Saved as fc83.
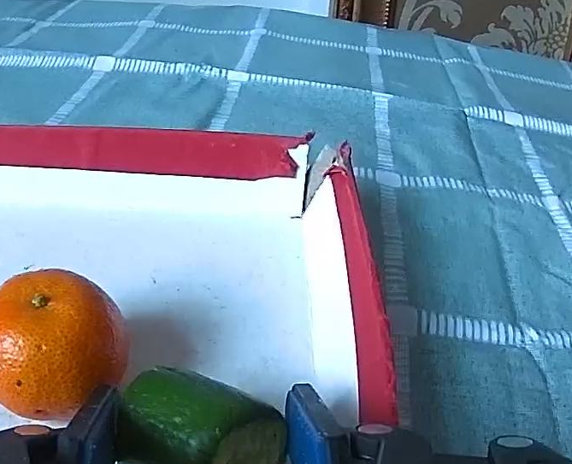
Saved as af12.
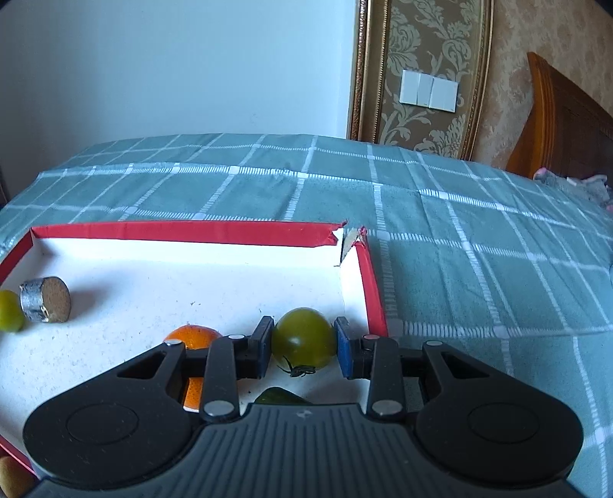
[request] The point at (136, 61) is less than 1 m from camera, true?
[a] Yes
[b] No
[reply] [a] Yes
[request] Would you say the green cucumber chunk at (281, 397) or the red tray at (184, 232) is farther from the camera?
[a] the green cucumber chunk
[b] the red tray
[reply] [b] the red tray
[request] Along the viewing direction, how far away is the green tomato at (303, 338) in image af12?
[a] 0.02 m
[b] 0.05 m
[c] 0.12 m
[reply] [c] 0.12 m
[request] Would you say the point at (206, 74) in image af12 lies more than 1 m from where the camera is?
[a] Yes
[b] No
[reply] [b] No
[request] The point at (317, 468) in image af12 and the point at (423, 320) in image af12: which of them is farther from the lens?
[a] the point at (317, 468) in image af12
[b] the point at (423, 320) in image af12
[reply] [b] the point at (423, 320) in image af12
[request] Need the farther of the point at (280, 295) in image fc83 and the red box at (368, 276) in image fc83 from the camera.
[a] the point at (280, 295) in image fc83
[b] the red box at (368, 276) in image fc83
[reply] [a] the point at (280, 295) in image fc83
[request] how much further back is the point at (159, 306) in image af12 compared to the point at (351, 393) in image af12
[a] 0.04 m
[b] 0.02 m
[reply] [a] 0.04 m
